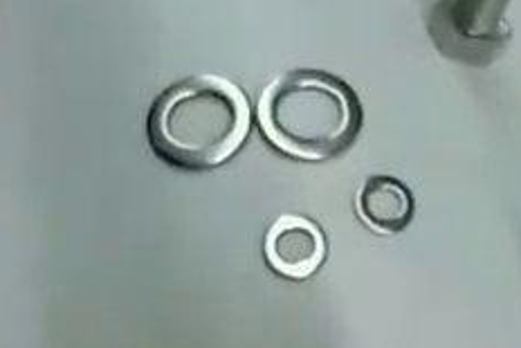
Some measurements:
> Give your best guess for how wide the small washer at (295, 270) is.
1.8 cm
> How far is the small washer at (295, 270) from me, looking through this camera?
13.6 cm
